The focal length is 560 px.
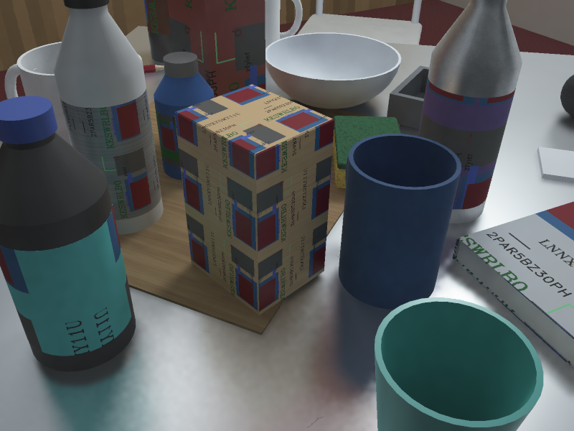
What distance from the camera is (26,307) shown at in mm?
326

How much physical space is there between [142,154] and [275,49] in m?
0.324

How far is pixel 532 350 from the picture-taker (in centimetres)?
26.1

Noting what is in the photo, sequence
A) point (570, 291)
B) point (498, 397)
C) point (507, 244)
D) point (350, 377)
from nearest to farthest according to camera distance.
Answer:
point (498, 397) < point (350, 377) < point (570, 291) < point (507, 244)

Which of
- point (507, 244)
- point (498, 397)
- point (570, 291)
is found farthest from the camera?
point (507, 244)

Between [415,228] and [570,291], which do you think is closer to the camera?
[415,228]

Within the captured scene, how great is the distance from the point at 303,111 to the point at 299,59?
39.2 centimetres

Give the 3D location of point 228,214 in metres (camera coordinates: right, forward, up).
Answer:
(-0.038, 0.366, 0.001)

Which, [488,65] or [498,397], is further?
[488,65]

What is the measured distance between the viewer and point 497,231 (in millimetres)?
445

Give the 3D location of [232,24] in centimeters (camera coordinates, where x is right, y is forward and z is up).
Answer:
(-5.0, 51.5, 17.5)

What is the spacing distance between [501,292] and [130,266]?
0.280 meters

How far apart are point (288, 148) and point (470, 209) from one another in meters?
0.218

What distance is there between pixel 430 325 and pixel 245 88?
0.207 metres

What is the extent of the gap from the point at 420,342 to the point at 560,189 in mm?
320

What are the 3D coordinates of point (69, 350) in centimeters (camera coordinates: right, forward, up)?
(-13.3, 34.3, -8.3)

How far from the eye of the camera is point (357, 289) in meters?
0.406

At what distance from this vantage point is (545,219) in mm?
460

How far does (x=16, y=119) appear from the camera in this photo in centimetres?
27.5

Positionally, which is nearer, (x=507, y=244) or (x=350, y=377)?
(x=350, y=377)

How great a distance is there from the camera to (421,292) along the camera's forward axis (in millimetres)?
400

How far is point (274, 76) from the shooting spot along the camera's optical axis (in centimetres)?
64.5

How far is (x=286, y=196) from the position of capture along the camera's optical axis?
0.355 meters
